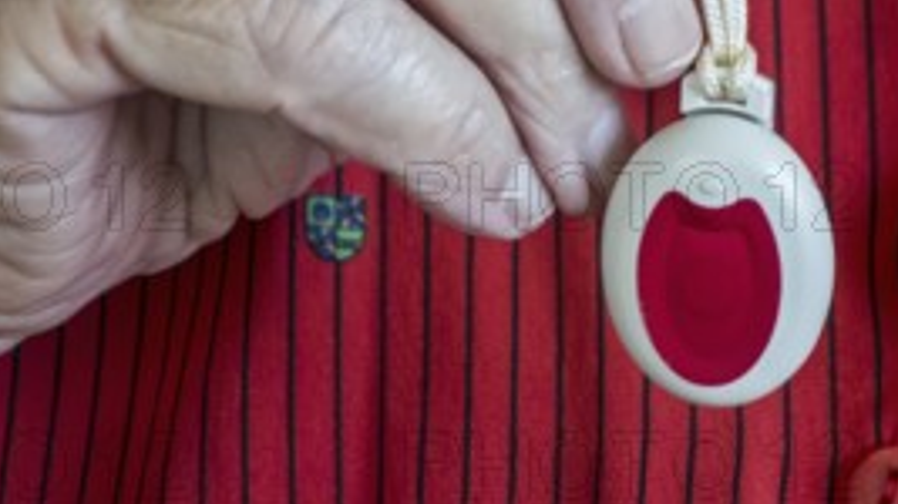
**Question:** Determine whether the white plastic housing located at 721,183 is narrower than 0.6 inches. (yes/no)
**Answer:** No

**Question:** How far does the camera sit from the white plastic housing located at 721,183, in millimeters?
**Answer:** Approx. 351 millimeters

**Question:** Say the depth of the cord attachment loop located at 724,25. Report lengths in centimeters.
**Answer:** Approx. 35.3 centimeters

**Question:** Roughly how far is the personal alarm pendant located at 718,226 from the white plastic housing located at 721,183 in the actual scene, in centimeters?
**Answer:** Approx. 0.6 centimeters

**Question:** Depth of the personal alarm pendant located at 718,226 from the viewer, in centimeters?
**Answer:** Approx. 35.4 centimeters

